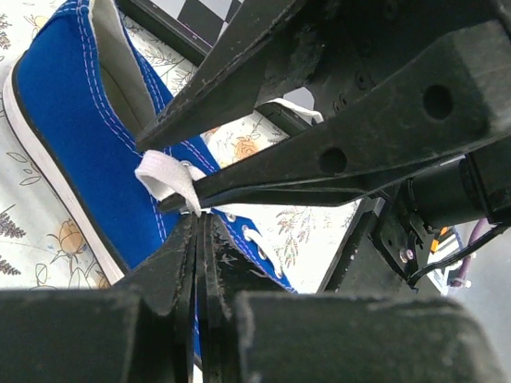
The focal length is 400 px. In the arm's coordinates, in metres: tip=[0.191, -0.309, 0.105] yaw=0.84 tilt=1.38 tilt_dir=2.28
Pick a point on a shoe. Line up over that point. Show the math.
Shoe: at (82, 75)
Going straight down, the gripper lands at: (202, 222)
Gap right in the image ≈ -0.044 m
Gap up in the image ≈ 0.073 m
Image right, in the arm's axes = (cos(yaw), sin(yaw)) = (cos(0.84), sin(0.84)) = (0.667, 0.745)
Image up, in the arm's axes = (-sin(yaw), cos(yaw)) = (-0.745, 0.667)
Move = gap right × image right + gap up × image up = -0.044 × (0.667, 0.745) + 0.073 × (-0.745, 0.667) = (-0.084, 0.016) m
Target = tip + move = (0.191, -0.309) + (-0.084, 0.016) = (0.107, -0.293) m
Length of the move = √((-0.084)² + 0.016²) = 0.086 m
Lined up before moving (within 0.02 m)? 0.086 ≥ 0.02, so no
